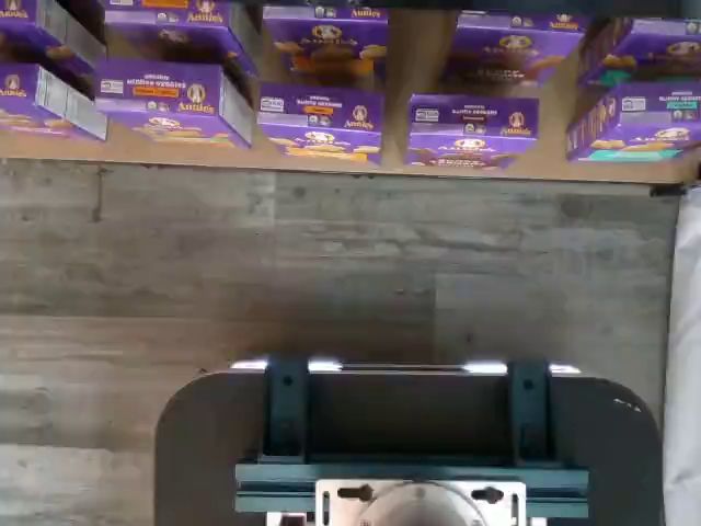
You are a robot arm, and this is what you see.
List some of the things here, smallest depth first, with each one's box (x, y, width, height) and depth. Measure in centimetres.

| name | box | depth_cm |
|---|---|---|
| purple snack box | [567, 82, 134, 80] | 72.1 |
| purple snack box | [406, 94, 133, 75] | 72.3 |
| purple snack box | [257, 83, 126, 80] | 72.4 |
| purple snack box | [95, 60, 159, 88] | 72.4 |
| purple snack box | [0, 64, 107, 76] | 73.2 |
| purple snack box | [105, 0, 155, 76] | 74.4 |
| purple snack box | [0, 0, 105, 89] | 75.8 |
| purple snack box | [445, 11, 143, 72] | 76.8 |
| purple snack box | [579, 18, 122, 67] | 77.0 |
| purple snack box | [263, 5, 126, 72] | 78.6 |

